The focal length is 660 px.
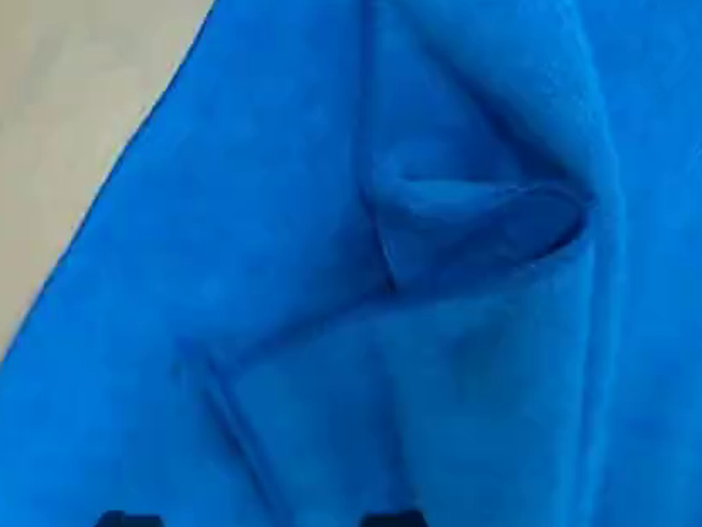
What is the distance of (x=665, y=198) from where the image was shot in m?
0.222

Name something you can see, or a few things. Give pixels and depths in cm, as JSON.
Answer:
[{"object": "towel", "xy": [435, 303], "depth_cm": 20.0}]

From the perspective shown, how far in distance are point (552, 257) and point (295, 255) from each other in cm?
7.8

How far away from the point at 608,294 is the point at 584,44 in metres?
0.069

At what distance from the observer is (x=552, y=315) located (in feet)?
0.611

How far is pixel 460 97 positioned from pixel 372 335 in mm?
78

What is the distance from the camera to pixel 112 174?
0.668 ft

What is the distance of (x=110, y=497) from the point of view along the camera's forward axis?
0.697 feet

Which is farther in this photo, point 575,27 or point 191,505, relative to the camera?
point 191,505

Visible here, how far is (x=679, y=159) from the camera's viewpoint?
0.724 feet

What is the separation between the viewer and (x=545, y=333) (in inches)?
7.44

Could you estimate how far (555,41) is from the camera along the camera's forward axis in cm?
18.4

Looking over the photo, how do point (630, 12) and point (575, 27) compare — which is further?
point (630, 12)

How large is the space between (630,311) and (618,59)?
0.265ft

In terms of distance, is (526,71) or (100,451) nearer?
(526,71)

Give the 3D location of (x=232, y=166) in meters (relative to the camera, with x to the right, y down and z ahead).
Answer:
(-0.037, -0.030, 0.206)

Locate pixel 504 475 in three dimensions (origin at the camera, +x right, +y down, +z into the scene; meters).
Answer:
(0.050, 0.069, 0.211)

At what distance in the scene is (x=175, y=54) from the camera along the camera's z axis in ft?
0.665
